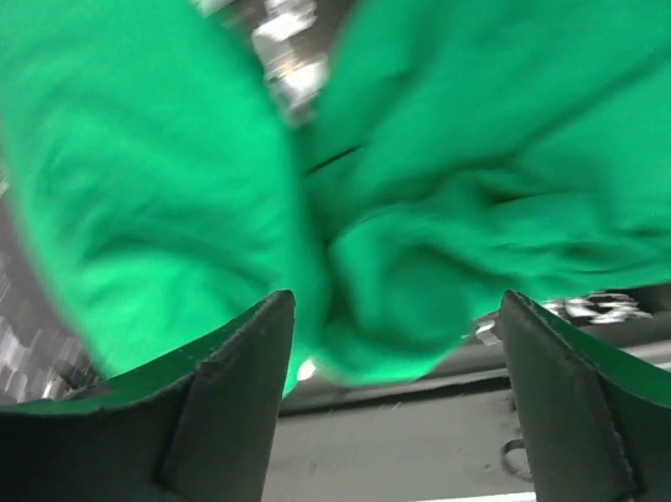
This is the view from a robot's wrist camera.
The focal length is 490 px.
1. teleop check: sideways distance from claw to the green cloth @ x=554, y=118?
Right 79 mm.
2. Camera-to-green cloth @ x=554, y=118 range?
About 243 mm.
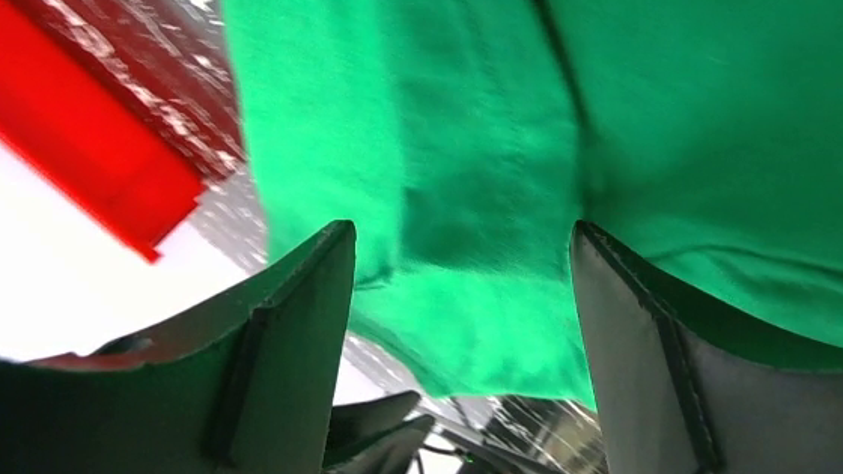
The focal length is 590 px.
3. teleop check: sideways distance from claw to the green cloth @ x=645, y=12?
Right 32 mm.
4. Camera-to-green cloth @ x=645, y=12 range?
About 102 mm.
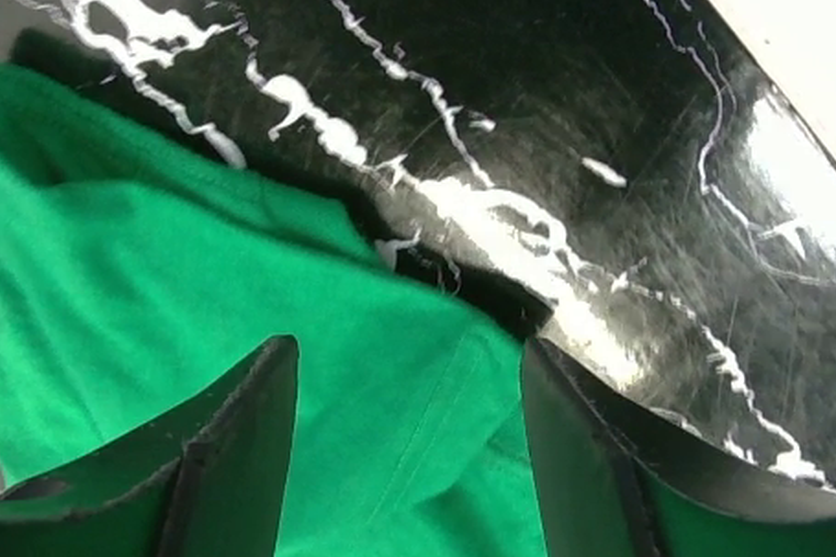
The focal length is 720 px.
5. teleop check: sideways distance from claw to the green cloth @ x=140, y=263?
Left 70 mm.
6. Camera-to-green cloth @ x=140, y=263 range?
About 189 mm.
